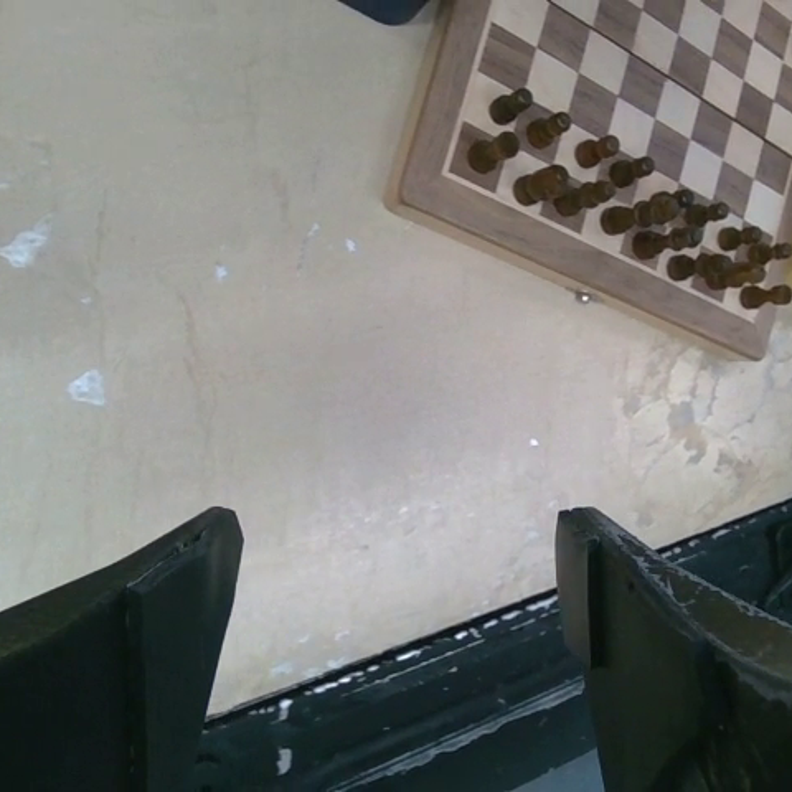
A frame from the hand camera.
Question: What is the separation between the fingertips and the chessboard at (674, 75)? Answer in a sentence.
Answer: From the end effector fingertips to the chessboard it is 409 millimetres.

